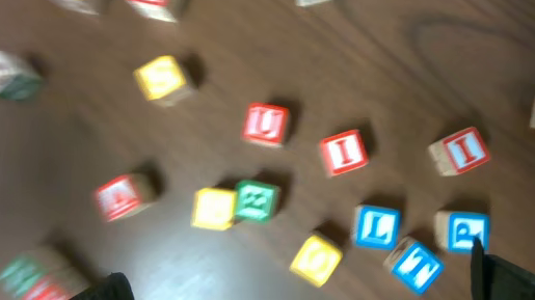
If the gripper were moved 0.1 m forward, would its fingertips stop short of the cube at pixel (343, 148)? -> yes
Does a forward translation of 0.07 m carry the gripper's fingertips past the point level with the green block at pixel (258, 193)? -> no
Horizontally in the frame, is the cube at pixel (343, 148) to the right or left of the hand? -> right
